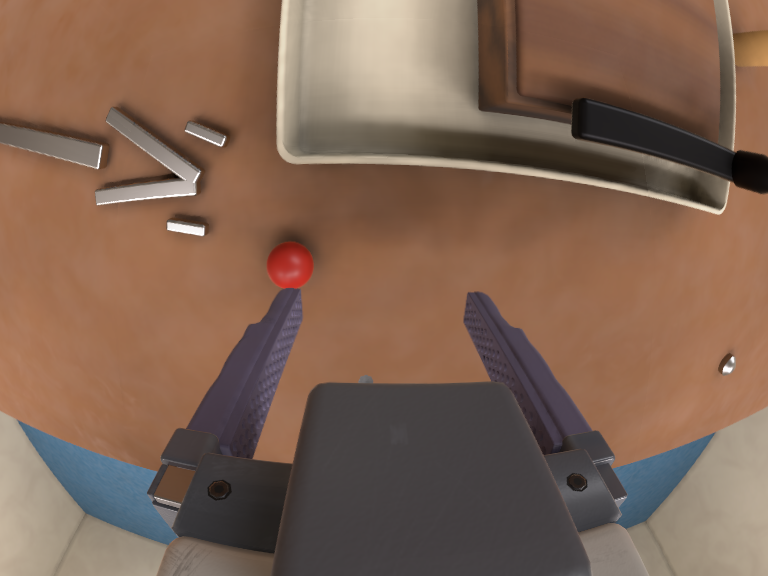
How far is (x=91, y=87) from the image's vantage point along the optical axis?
15.0 centimetres

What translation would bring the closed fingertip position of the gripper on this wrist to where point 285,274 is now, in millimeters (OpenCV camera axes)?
(-54, -16, 14)

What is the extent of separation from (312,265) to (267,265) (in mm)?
26

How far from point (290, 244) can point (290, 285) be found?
23mm

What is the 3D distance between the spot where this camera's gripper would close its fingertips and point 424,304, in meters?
0.060

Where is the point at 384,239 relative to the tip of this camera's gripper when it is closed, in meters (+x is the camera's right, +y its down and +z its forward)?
(0.000, -0.038, 0.036)

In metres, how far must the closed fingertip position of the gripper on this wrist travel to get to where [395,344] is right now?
0.072

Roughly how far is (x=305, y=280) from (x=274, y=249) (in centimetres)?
2.5

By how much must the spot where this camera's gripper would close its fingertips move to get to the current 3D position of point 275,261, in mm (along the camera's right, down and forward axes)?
(-60, -23, 14)

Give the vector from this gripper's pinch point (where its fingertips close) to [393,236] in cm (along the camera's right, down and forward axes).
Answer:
(0.6, -3.9, 3.5)

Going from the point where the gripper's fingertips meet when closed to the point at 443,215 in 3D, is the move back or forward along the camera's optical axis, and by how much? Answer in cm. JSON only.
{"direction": "forward", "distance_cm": 3.1}

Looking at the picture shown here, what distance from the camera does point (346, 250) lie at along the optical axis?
0.206 m

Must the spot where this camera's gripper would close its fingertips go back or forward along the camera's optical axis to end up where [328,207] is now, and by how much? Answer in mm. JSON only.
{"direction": "forward", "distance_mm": 27}

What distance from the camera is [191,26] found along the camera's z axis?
14.4 cm

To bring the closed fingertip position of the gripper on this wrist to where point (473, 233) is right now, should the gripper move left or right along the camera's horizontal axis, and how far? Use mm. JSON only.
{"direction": "right", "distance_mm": 55}

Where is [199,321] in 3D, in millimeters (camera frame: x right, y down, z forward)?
(-133, 24, 223)

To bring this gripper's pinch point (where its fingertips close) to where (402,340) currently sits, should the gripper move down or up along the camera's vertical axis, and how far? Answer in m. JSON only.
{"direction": "down", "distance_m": 0.027}

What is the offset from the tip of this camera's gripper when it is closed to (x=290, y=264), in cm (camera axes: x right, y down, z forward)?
(-5.1, -2.1, 1.3)

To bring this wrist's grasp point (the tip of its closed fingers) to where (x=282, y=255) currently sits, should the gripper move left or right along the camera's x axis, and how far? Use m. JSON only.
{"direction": "left", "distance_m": 0.056}

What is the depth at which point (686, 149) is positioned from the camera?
10.9 cm
